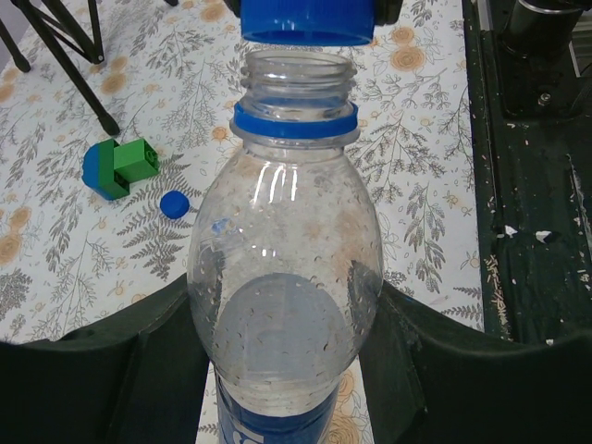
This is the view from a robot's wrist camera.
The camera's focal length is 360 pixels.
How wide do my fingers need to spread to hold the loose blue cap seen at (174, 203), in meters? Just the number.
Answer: 0.030
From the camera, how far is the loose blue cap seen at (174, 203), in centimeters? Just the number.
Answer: 39.5
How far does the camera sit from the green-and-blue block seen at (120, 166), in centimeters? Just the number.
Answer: 40.6
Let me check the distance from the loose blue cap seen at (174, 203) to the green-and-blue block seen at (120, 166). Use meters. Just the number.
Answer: 0.078
